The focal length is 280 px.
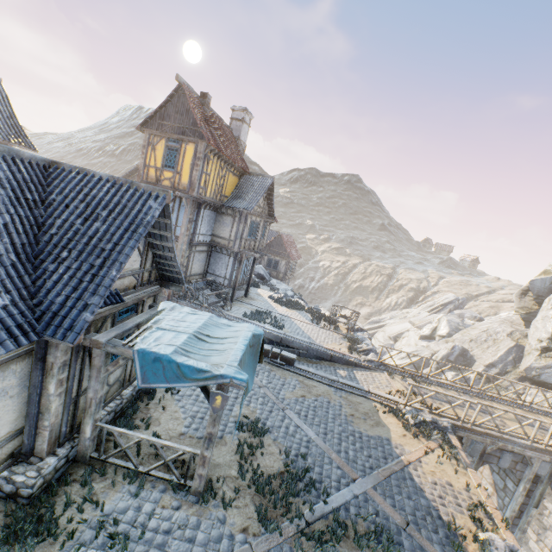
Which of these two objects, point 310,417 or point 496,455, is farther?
point 496,455

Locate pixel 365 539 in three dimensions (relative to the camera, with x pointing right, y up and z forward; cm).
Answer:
(194, -573, 600)

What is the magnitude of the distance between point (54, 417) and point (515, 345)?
127 ft

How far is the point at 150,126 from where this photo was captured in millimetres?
16578

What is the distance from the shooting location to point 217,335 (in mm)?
7660

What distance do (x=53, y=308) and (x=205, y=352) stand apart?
3105 millimetres

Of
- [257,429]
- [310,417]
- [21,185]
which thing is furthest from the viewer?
[310,417]

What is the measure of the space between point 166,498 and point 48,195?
288 inches

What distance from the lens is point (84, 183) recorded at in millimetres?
6590

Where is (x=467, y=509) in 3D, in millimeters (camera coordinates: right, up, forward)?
(5378, -6538, 7734)

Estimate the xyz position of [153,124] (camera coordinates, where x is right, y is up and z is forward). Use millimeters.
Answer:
(-7303, 9058, 16516)

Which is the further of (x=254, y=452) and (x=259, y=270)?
(x=259, y=270)

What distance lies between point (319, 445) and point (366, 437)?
2.08 meters

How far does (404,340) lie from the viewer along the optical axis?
42.2m

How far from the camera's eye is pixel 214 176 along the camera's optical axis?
17.6m

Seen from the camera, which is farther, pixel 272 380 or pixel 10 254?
pixel 272 380

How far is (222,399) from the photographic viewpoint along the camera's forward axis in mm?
5766

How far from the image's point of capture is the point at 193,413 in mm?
8734

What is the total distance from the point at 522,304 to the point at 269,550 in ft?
139

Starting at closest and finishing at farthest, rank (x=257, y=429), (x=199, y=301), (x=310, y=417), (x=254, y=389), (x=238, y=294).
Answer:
(x=257, y=429) → (x=310, y=417) → (x=254, y=389) → (x=199, y=301) → (x=238, y=294)

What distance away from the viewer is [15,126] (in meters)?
13.6

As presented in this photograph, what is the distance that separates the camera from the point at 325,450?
8.61m

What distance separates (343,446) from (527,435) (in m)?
9.05
